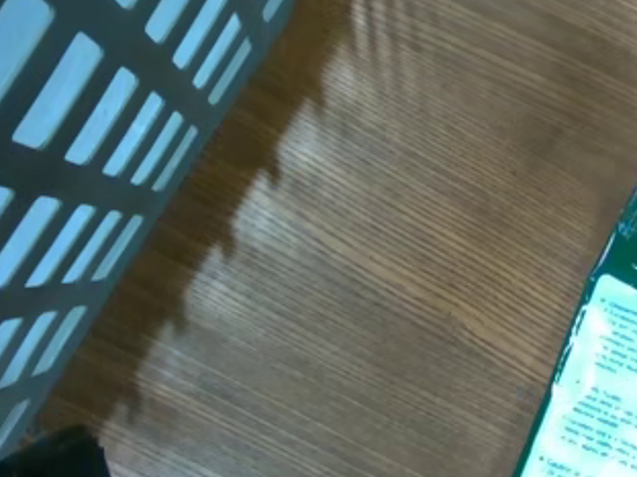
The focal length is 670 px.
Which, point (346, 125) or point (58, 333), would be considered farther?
point (346, 125)

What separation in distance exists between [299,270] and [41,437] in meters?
0.123

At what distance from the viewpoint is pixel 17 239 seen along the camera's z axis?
175mm

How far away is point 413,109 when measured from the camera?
0.287 m

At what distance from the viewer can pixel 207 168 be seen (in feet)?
0.981

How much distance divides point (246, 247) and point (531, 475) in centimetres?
15.0

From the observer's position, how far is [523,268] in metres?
0.272

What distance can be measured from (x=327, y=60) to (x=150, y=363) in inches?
5.87

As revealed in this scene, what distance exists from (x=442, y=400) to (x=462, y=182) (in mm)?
93

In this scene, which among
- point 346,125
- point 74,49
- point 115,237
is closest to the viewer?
point 74,49

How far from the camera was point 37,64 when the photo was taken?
0.143 m

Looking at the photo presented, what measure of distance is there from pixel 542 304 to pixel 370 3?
0.502 feet

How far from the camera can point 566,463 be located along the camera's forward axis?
0.249 m

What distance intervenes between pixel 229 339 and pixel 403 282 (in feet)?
0.249

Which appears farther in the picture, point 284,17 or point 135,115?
point 284,17

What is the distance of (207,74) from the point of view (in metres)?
0.225

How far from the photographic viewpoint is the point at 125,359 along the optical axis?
29.6 cm

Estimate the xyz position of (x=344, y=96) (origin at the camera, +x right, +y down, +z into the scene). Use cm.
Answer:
(1.2, -6.2, 29.2)

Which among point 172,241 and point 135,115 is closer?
point 135,115

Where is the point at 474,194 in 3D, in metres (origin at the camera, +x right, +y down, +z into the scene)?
(0.067, -0.019, 0.279)

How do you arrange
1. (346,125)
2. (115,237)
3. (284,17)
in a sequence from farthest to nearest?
(346,125), (284,17), (115,237)

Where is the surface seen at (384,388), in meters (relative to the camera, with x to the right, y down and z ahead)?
(0.028, 0.062, 0.277)

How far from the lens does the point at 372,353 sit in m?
0.279
